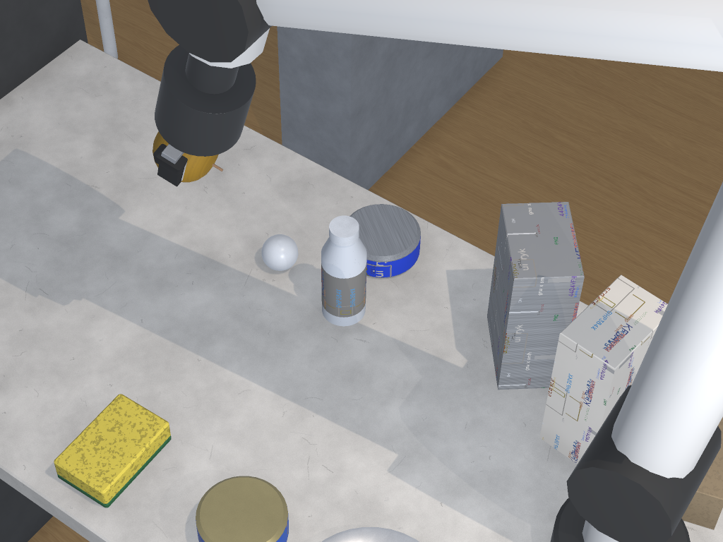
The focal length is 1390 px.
Q: Say the depth of the ball at pixel [279, 252]. Roughly is fine.
A: 149 centimeters
Q: how far the box at pixel [532, 291] from the sponge at pixel [113, 450]
Roughly is fine.
A: 43 centimeters
Q: So how far away from us is the box at pixel [532, 291] in this picture? Roughly is fine.
A: 130 centimeters
Q: What's the depth to the bottle at pixel [344, 273]? Roughly is fine.
A: 140 centimeters
